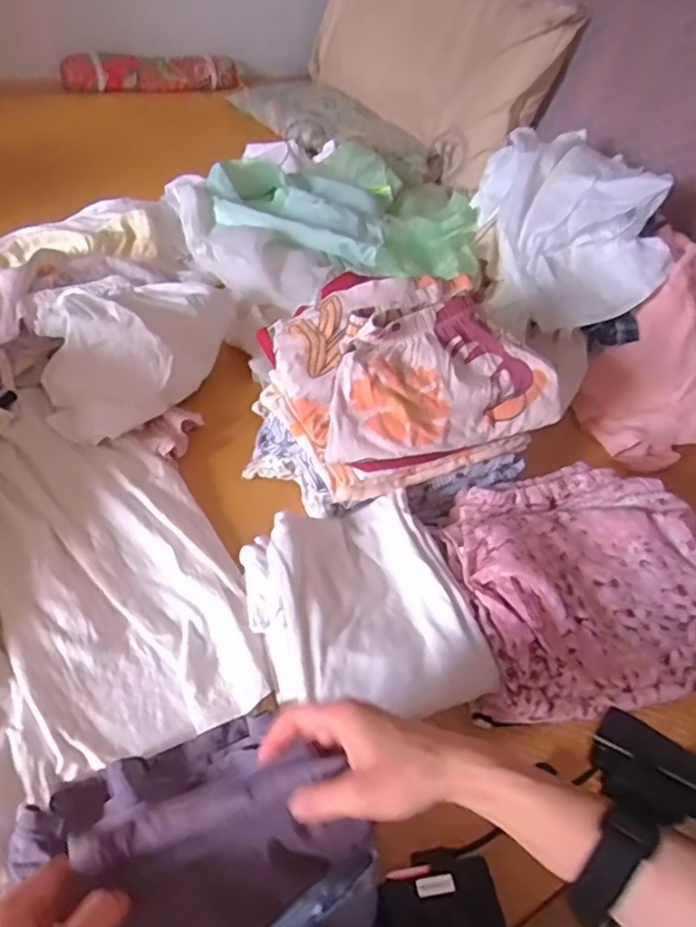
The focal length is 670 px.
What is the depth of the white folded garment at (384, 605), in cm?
59.8
